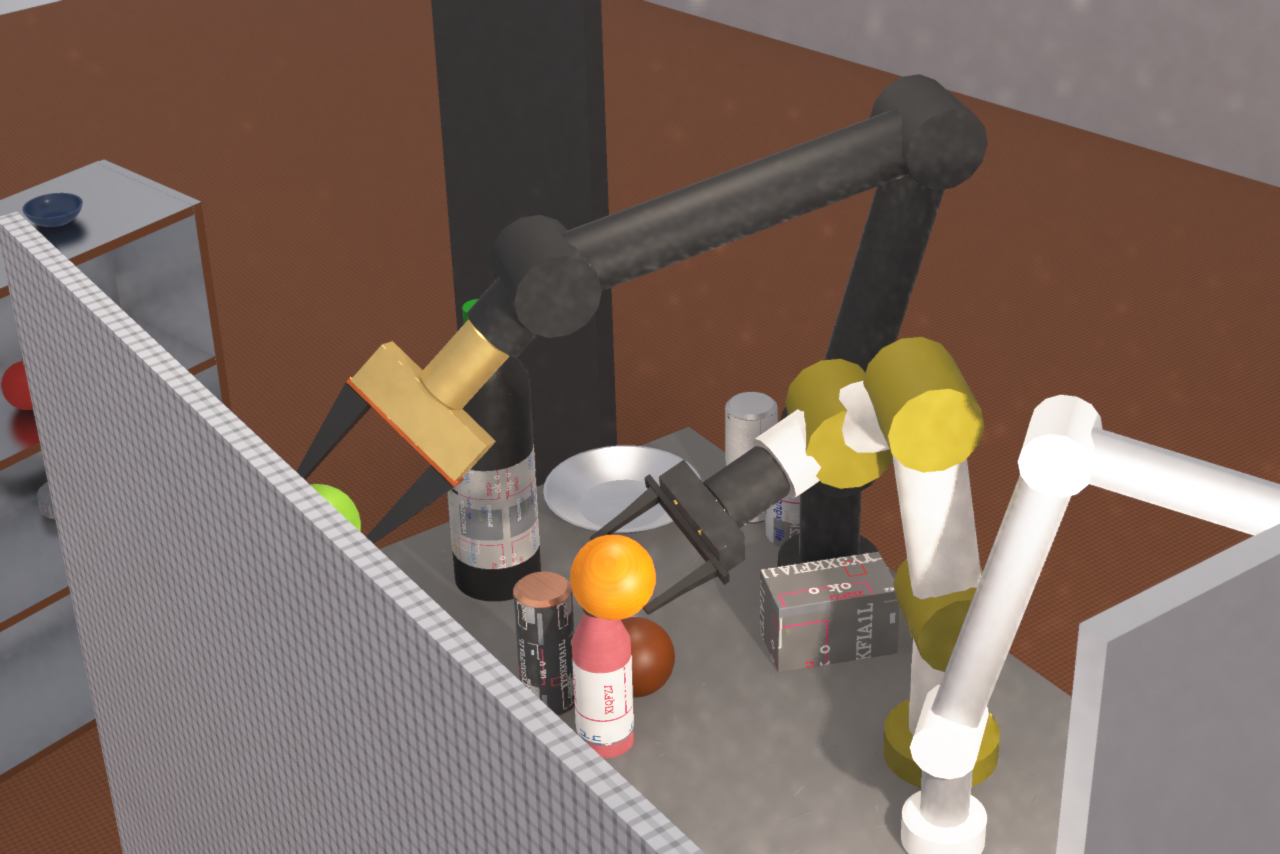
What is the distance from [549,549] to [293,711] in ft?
2.15

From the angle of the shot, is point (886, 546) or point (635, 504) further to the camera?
point (886, 546)

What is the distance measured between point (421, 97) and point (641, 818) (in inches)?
180.00

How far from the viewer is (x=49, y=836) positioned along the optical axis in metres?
3.23

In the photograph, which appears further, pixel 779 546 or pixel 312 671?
pixel 779 546

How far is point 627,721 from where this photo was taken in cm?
194.2

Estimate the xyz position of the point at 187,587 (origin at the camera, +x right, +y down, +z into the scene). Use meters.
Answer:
(-0.362, 0.128, 1.728)

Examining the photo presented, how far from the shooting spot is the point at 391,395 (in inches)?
74.99

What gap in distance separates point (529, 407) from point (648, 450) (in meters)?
0.29

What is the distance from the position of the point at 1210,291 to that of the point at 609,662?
301.0cm

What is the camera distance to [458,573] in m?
2.17

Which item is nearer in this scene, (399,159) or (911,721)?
(911,721)

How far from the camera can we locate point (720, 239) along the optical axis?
1.89 meters

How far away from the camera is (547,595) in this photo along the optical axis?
76.29 inches

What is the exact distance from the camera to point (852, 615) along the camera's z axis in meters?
2.03

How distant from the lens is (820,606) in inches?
79.49

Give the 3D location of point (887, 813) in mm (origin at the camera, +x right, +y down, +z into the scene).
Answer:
(215, 336, 1879)
